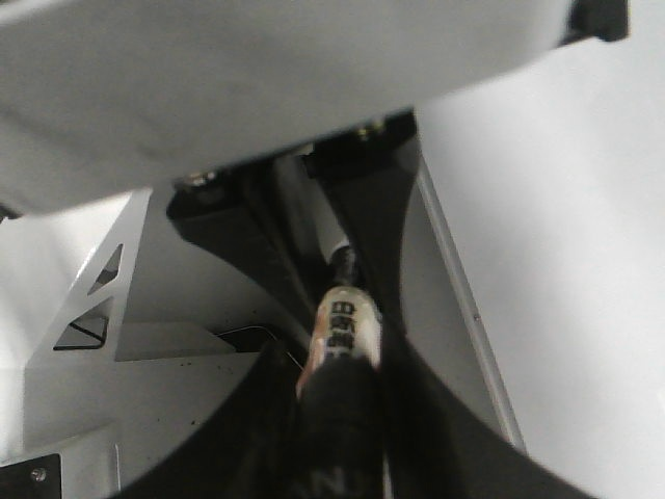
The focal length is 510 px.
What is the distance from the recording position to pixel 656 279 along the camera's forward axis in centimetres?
30.4

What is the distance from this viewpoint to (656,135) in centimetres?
30.0

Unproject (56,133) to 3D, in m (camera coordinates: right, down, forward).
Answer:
(-0.041, -0.015, 0.077)

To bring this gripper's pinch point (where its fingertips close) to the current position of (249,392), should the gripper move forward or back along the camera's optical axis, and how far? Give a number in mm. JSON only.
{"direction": "back", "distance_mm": 29}

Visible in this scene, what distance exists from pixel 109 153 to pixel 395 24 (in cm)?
4.8

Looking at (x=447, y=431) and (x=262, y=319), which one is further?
(x=262, y=319)

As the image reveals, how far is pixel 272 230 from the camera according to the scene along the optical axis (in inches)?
5.19

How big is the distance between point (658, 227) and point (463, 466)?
296 mm

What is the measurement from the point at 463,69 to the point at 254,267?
0.268 feet

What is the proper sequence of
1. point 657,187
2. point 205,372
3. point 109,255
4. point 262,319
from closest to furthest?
point 657,187
point 109,255
point 205,372
point 262,319

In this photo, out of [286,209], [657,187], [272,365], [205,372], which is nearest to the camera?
[272,365]

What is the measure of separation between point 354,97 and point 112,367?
0.552 meters

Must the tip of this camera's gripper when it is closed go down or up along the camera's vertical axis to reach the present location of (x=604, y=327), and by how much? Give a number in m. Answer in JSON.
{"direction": "down", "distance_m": 0.027}

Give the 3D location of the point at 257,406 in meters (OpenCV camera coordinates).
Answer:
(-0.012, 0.027, 0.083)

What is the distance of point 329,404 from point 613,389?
30.1 centimetres

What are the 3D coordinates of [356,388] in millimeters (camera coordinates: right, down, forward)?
(6, 30, 103)

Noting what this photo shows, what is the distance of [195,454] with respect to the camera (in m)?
0.071

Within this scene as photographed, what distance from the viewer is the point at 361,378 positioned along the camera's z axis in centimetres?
10.6

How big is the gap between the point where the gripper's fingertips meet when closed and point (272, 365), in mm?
25

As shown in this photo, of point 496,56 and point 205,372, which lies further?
point 205,372

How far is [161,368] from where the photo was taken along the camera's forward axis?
0.633 m

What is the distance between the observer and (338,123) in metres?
0.080

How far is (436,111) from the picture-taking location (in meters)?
0.472

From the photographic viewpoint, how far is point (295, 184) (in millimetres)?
150

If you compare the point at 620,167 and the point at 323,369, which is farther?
the point at 620,167

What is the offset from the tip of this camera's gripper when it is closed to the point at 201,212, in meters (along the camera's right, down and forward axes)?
(-0.033, -0.038, 0.005)

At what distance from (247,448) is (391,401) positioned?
1.17 inches
